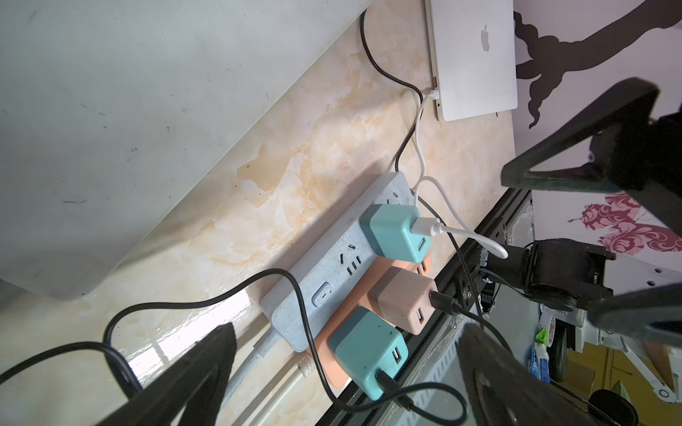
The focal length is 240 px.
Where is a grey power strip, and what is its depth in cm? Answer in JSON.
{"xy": [332, 265], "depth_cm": 19.0}
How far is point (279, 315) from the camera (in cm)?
16.3
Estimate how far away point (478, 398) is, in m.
0.082
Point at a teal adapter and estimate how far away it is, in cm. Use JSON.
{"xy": [368, 347], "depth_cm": 17.1}
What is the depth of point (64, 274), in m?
0.110
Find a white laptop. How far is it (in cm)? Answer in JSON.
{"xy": [470, 25], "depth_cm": 36.1}
